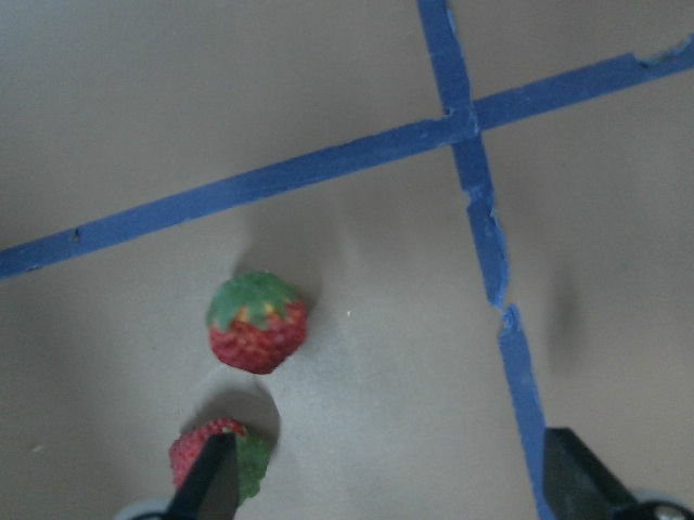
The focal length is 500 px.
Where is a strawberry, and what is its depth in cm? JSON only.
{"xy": [256, 314], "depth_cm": 16.3}
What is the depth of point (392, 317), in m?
0.176
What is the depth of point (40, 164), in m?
0.173
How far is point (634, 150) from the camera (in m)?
0.159
